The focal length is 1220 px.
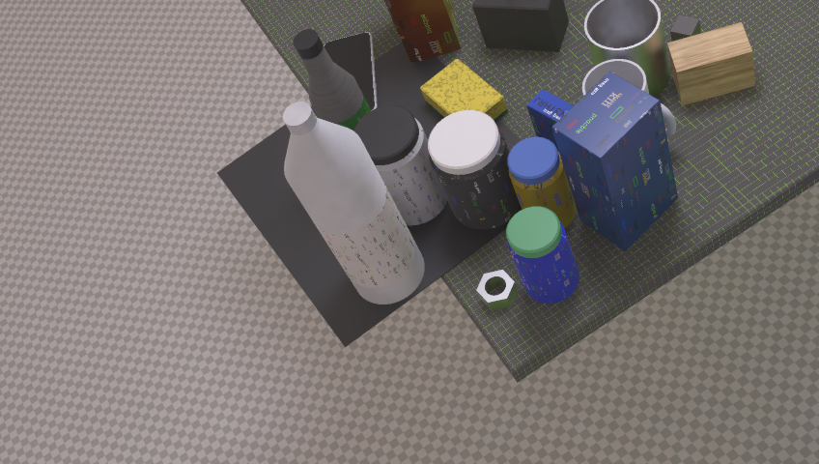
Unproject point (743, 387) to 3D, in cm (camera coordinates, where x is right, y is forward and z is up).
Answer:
(54.7, 199.8, -25.4)

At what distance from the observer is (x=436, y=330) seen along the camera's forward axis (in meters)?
2.221

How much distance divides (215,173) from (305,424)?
648 millimetres

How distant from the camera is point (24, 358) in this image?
8.062 feet

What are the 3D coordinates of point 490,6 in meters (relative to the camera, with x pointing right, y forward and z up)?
(0.101, 1.523, 0.282)

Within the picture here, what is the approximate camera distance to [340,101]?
1.421 m

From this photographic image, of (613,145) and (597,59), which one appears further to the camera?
(597,59)

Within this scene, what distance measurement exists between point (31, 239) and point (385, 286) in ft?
4.804

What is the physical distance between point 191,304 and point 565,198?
47.88 inches

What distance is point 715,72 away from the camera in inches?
55.90

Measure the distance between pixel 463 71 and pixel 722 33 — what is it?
1.059 feet

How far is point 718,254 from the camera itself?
214.1 centimetres

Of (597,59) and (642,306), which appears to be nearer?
(597,59)

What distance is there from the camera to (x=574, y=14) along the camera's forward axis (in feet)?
5.207

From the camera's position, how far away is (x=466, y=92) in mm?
1523

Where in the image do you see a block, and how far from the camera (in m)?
(685, 28), 1.489 m

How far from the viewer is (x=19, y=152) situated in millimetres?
2784

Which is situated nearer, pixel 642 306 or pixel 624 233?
pixel 624 233
